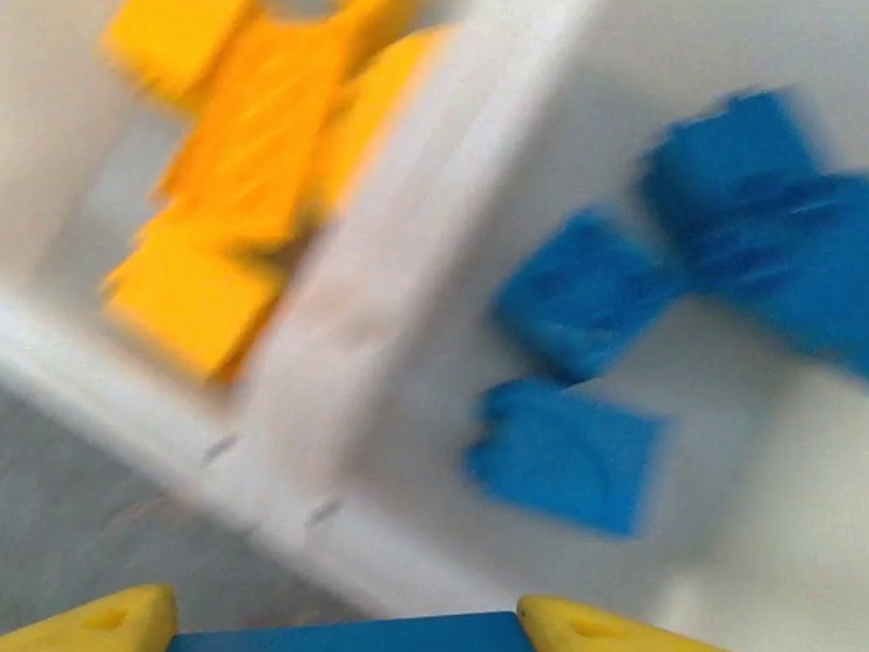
Q: Would the blue lego at 564,454 make it through a 6 cm-wide passage? Yes or no?
A: yes
Q: what is distance of the studded blue plastic brick at 583,297 to the camera
(in cm)
A: The camera is 15.9 cm from the studded blue plastic brick at 583,297.
